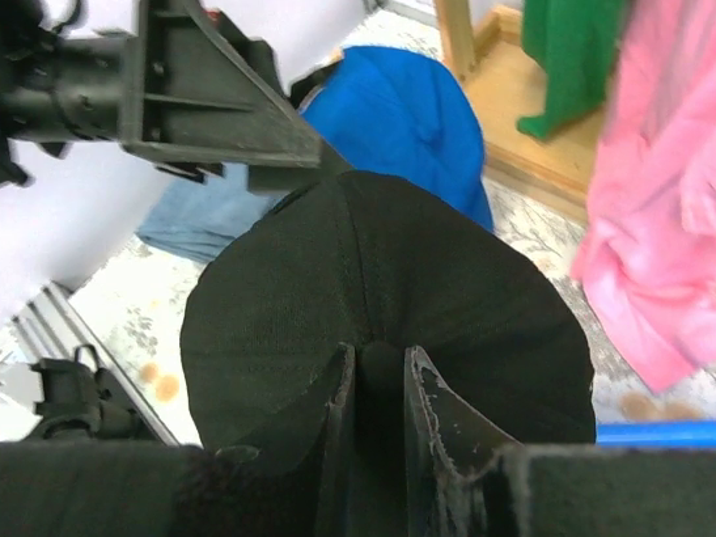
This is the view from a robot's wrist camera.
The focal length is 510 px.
closer: pixel 203,174 or pixel 303,155	Pixel 303,155
pixel 54,423 depth (from camera)	507mm
camera-to-pixel 241,212 distance	725mm
pixel 12,389 depth estimate	480mm
